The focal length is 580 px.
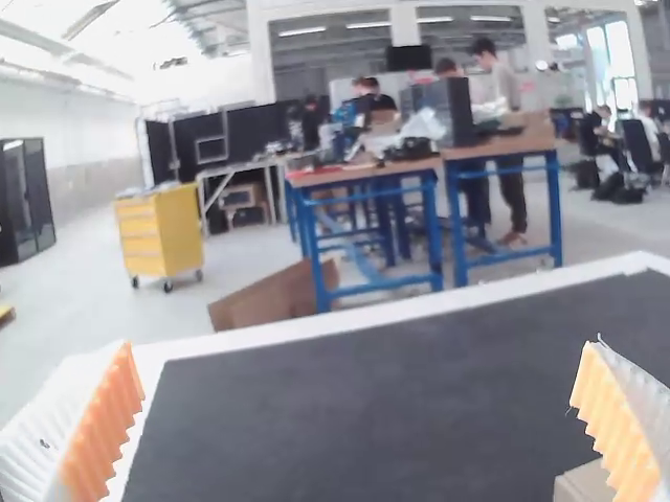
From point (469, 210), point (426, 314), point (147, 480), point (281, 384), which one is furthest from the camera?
point (469, 210)

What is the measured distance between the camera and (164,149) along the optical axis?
19.762ft

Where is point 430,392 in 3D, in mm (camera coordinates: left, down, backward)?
(-91, 172, -738)

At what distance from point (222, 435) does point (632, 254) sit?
1007mm

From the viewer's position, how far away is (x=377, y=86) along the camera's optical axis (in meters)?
5.13

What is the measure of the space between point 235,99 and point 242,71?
15.88 inches

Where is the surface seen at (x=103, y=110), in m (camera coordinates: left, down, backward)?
(3.684, -2.160, -7.233)

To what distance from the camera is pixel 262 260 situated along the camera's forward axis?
485.4cm

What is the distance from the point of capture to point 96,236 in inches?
270.98

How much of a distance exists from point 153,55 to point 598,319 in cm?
767.2

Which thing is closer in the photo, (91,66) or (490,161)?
(490,161)

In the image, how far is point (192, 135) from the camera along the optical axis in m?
6.00

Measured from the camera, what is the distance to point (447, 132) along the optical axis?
290.9 centimetres

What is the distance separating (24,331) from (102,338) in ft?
3.14

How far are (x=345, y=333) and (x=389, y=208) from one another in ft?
10.71

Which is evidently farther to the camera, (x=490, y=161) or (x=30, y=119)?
(x=30, y=119)

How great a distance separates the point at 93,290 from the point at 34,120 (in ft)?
10.32

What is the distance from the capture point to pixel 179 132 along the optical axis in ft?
19.77

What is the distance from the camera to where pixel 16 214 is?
5.71 metres

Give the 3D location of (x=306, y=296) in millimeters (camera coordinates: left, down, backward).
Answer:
(297, 189, -3121)

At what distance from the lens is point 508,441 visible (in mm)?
585

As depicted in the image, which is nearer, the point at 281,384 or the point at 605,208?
the point at 281,384

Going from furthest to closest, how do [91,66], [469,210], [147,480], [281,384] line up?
[91,66]
[469,210]
[281,384]
[147,480]
